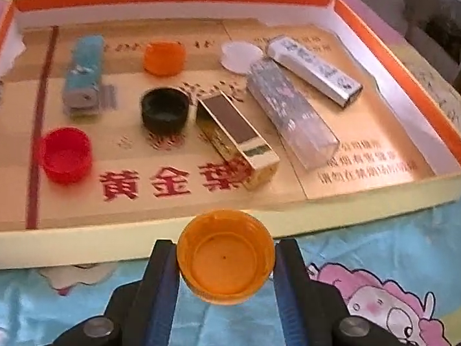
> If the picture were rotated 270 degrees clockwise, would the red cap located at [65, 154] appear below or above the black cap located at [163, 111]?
below
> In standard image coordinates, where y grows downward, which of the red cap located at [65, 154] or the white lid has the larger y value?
the red cap
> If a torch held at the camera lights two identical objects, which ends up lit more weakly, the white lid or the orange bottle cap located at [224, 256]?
the white lid
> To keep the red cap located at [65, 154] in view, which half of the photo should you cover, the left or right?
right
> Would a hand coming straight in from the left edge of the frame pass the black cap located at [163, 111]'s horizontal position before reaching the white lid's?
yes
